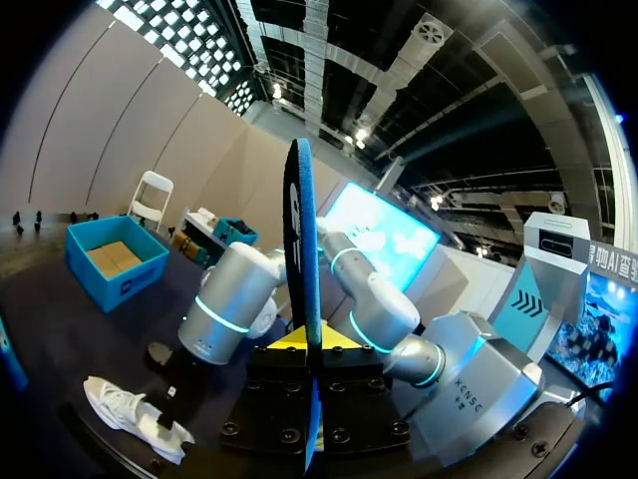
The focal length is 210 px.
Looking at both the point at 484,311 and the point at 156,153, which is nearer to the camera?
the point at 156,153

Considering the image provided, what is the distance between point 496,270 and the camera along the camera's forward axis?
2125 millimetres

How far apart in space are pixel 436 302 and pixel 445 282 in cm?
28.3

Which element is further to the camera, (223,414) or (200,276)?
(200,276)

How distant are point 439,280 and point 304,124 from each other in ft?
22.38

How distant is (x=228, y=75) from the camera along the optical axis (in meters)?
4.49

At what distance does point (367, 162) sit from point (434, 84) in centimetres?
432.9

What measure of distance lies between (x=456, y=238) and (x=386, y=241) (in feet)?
22.79

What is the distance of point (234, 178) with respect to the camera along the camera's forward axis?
2.42 meters

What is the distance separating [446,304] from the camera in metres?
2.36

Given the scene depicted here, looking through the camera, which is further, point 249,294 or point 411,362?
point 411,362

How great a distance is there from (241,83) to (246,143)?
511.0 centimetres

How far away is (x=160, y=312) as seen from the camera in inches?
22.78

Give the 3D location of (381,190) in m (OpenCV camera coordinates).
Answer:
(1.935, -1.645, 6.049)

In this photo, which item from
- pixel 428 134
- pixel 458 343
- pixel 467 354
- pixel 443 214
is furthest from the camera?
pixel 443 214

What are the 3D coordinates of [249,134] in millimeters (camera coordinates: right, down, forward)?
(-880, -1432, 2378)

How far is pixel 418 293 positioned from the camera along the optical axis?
234.1cm

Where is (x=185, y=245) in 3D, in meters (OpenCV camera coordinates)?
(-1.238, 0.014, 1.714)

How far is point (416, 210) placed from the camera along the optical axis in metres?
7.13

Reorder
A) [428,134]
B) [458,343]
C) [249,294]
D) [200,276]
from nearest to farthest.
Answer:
[249,294] < [458,343] < [200,276] < [428,134]

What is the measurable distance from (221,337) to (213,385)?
41.8cm

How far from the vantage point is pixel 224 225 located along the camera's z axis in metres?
1.69

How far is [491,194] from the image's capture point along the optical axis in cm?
410.7
